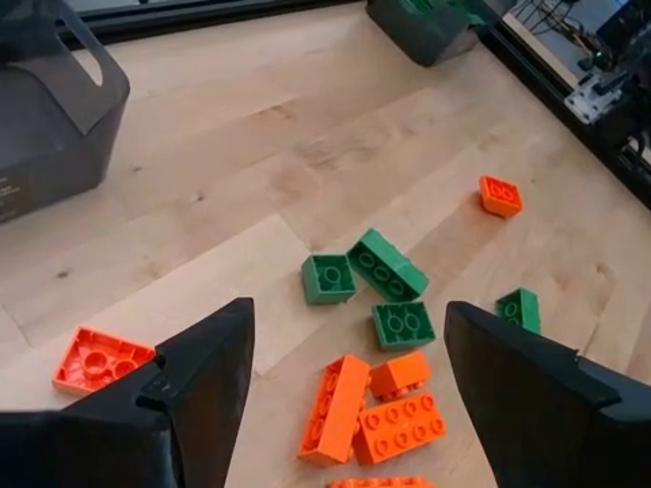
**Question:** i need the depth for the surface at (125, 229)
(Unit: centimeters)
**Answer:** 30.0

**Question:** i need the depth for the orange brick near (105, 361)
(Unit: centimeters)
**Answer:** 24.1

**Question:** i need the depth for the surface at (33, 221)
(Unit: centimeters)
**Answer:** 27.6

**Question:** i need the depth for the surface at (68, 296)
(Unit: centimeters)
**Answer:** 26.3

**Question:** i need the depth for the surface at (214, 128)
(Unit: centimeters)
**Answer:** 38.1

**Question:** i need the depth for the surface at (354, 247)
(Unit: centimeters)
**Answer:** 36.1

